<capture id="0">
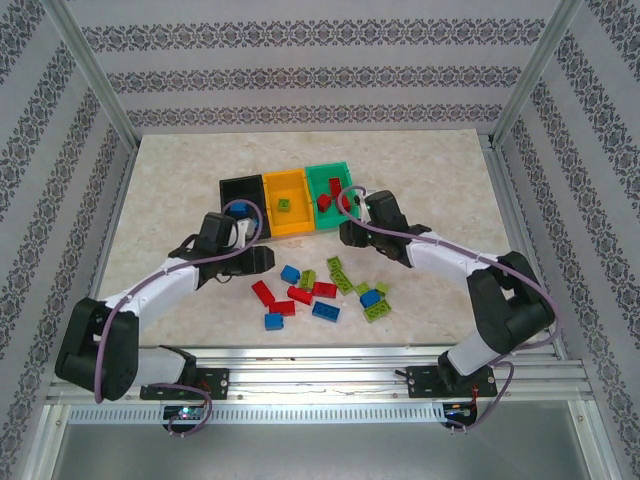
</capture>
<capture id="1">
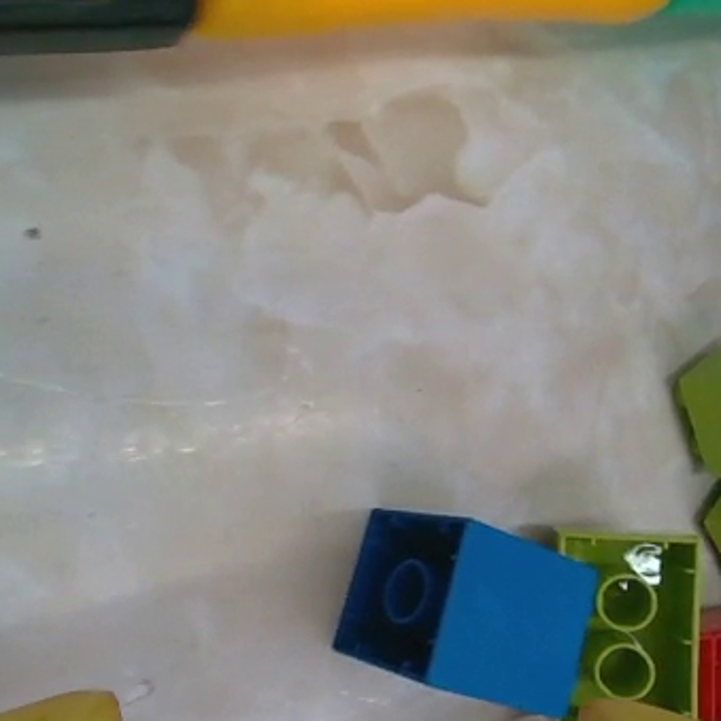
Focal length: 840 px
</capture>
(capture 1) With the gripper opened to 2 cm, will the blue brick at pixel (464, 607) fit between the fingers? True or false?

false

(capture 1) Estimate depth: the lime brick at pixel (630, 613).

19.5 cm

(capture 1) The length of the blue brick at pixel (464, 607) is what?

5.0 cm

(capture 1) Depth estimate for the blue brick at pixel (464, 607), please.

15.6 cm

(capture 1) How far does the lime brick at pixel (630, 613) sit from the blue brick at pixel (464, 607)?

6.0 cm

